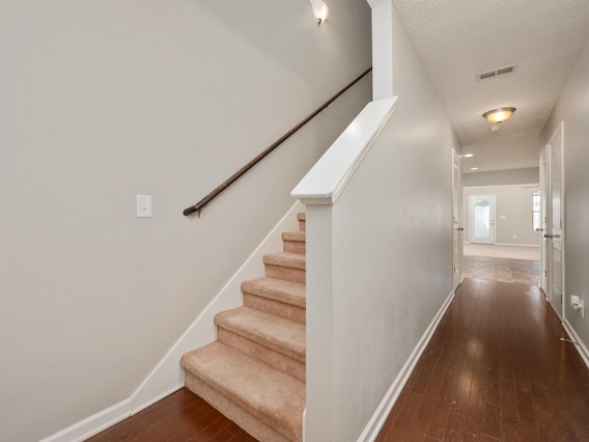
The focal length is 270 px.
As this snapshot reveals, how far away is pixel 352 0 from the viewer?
3.39m

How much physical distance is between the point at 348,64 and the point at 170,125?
259 centimetres

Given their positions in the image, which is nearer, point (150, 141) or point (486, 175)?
point (150, 141)

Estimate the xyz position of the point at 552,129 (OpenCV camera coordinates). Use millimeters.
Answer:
(3190, -1138, 3425)

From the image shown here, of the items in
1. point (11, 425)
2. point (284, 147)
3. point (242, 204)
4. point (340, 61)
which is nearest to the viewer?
point (11, 425)

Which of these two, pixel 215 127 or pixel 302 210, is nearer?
pixel 215 127

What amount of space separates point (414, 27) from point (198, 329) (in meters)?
2.55

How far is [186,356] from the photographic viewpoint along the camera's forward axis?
1.66 m

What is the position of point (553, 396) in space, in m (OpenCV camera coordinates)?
(1.58, 1.07, 1.69)

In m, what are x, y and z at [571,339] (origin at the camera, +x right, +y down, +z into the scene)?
(2.43, 1.04, 2.42)

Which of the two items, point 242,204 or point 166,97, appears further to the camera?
point 242,204

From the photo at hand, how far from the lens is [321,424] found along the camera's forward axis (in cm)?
107

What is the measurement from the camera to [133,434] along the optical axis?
1321mm

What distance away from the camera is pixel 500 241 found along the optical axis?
10.7 meters

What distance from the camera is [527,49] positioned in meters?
2.19

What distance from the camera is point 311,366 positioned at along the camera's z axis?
108 cm

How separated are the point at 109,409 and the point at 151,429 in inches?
9.6

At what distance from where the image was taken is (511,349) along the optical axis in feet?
7.53

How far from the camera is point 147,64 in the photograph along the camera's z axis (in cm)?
148

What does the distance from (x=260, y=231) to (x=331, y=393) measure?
137 cm

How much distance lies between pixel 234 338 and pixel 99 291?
0.83 m

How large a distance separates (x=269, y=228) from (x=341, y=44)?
95.0 inches

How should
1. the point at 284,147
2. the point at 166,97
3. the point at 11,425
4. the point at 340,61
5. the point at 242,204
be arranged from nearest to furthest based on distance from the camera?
the point at 11,425 < the point at 166,97 < the point at 242,204 < the point at 284,147 < the point at 340,61
